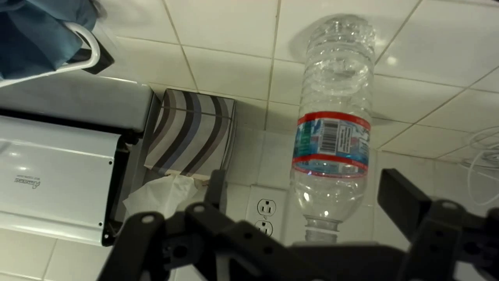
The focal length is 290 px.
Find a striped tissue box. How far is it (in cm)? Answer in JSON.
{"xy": [195, 131], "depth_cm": 44.3}
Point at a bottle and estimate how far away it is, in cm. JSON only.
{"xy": [328, 176], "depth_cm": 21.7}
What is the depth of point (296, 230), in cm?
51.1
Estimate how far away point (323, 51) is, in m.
0.261
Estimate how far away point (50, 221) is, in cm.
42.4
